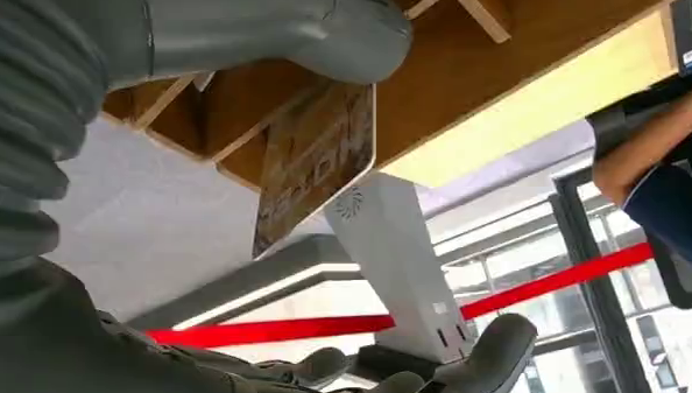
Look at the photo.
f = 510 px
**Question:** Does the photo show a brownish card? Yes or no?
**Answer:** yes

**Question:** Find any box and give the pixel.
**Answer:** <510, 26>

